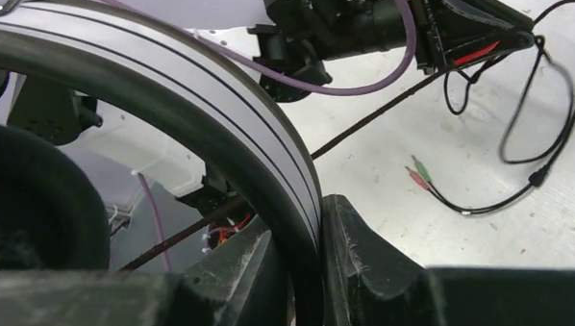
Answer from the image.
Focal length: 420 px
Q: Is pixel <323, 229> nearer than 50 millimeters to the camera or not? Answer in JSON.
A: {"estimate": false}
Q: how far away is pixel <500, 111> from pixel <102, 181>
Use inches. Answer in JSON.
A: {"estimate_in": 29.7}
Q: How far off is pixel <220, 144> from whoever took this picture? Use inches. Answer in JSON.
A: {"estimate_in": 3.4}
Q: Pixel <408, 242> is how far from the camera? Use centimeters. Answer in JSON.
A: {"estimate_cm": 54.8}
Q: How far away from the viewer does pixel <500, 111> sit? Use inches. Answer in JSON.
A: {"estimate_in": 20.6}
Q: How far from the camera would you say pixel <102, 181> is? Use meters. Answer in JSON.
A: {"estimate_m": 0.882}
